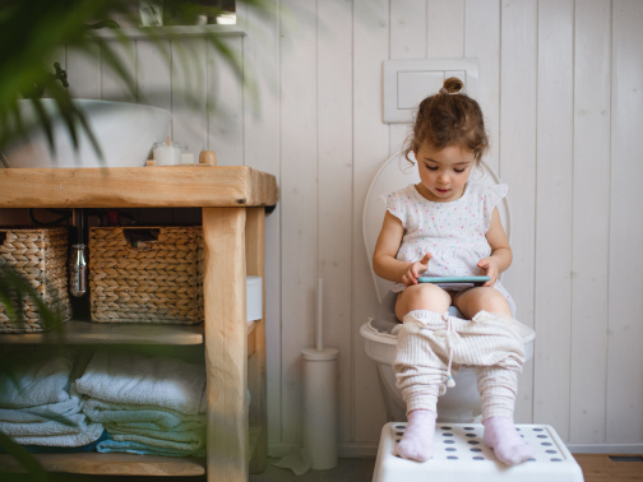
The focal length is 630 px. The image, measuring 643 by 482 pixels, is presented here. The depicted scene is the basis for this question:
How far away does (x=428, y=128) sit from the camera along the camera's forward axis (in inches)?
55.8

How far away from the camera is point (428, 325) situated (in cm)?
120

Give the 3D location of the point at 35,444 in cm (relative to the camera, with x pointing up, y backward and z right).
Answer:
(-45, -139, -63)

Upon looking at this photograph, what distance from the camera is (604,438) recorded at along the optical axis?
5.80 ft

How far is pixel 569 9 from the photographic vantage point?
1701mm

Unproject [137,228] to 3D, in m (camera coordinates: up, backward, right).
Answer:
(0.03, -1.50, -0.44)

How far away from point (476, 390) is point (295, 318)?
2.13 feet

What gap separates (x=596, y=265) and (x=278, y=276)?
882mm

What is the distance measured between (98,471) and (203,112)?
54.0 inches

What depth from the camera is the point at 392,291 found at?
1501 millimetres

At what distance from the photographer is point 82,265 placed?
1.52m

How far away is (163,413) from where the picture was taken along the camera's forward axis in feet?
4.55

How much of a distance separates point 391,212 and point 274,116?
1.56ft

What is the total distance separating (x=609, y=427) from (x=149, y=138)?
4.80ft

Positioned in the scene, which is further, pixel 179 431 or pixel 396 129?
pixel 396 129

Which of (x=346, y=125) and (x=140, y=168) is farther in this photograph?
(x=346, y=125)

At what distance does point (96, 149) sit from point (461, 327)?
41.7 inches

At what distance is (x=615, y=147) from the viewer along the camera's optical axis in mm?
1709

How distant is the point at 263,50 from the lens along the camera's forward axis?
1595 millimetres

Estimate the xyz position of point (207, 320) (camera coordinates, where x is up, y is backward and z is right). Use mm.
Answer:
(-171, -1355, -245)

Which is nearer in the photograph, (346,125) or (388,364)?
(388,364)
